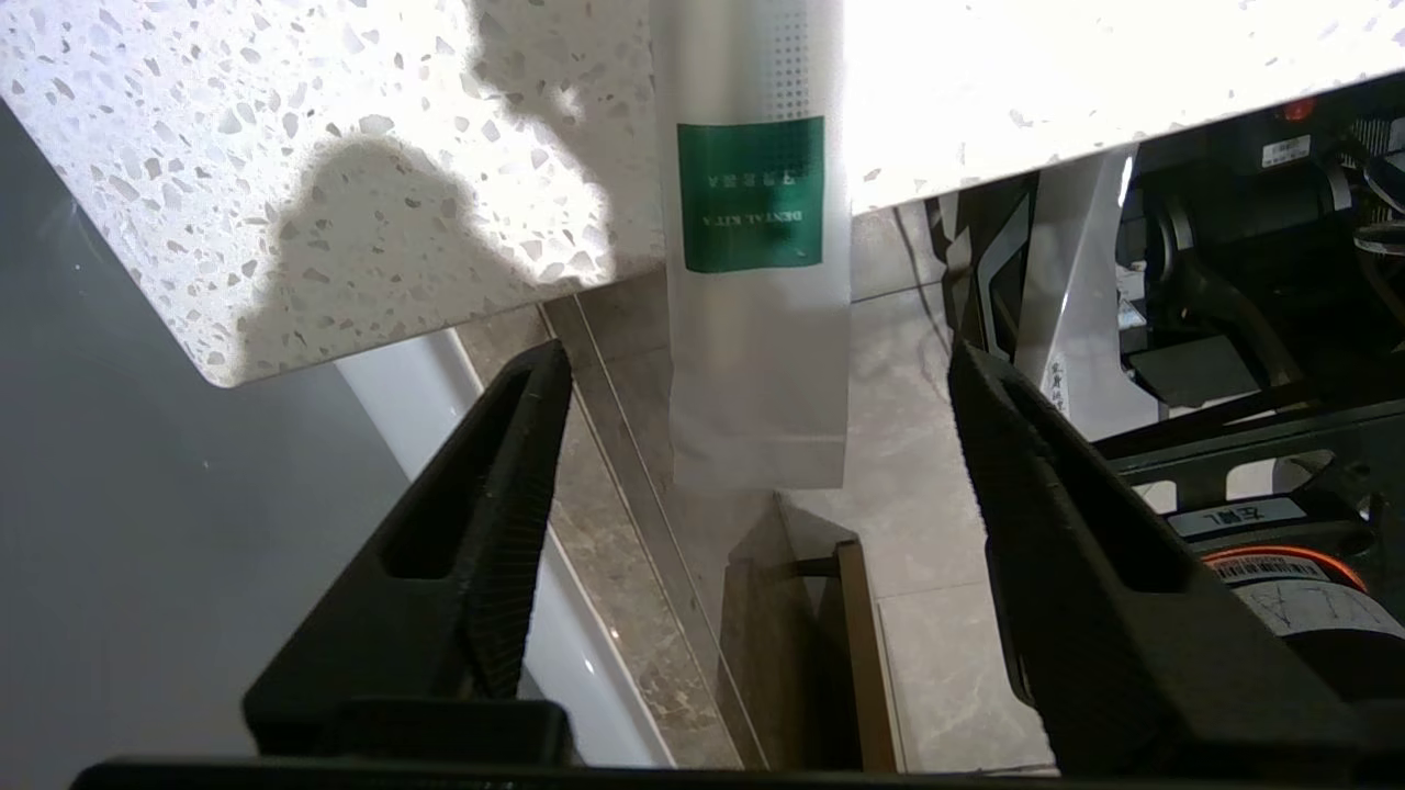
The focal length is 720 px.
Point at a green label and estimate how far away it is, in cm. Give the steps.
Position in the image: (753, 162)
Edges: (750, 124), (757, 267)
Size in the image = sqrt((757 - 750)**2 + (267 - 124)**2) = 143 px
Actual size ~ 2.7 cm
Distance from the camera = focal length * actual size / size in the image = 720 * 2.7 / 143 = 13.6 cm
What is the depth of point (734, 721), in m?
0.680
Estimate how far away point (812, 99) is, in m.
0.131
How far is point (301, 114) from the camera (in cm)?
14.7
